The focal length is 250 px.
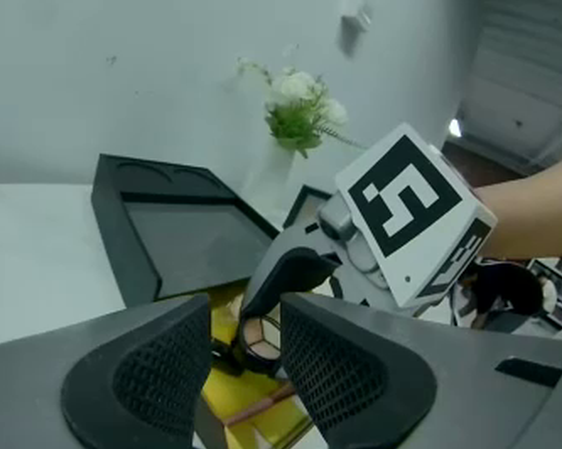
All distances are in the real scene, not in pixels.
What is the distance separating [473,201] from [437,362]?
85 mm

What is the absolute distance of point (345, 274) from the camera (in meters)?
0.186

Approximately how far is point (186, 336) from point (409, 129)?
0.151 meters

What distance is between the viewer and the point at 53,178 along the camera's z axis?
314 millimetres

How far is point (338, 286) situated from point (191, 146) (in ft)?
1.335

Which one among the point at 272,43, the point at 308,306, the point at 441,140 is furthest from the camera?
the point at 441,140

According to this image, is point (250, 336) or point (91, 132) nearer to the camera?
point (250, 336)

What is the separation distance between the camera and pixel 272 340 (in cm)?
22.1

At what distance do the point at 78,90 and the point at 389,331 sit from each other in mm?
448

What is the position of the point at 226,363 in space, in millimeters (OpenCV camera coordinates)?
(-45, 128, 222)

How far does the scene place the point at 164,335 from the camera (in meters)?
0.072

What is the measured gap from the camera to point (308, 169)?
79.4 centimetres

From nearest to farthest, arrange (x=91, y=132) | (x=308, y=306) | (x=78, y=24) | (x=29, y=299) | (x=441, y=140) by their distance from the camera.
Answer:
(x=308, y=306)
(x=29, y=299)
(x=78, y=24)
(x=91, y=132)
(x=441, y=140)

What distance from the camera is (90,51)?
0.829 ft

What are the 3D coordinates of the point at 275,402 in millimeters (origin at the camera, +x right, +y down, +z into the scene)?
(0, 164, 221)

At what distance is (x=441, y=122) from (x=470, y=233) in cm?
202.1

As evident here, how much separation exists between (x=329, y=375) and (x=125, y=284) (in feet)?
0.735

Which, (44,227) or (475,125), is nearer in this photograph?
(44,227)

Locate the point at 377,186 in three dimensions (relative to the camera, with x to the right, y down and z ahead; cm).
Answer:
(5.8, -2.1, 15.1)

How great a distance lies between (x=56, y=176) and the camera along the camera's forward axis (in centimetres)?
31.7

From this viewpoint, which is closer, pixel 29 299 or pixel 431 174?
pixel 431 174

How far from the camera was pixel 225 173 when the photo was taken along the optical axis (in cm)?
56.7

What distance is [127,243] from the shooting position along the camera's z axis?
0.726ft
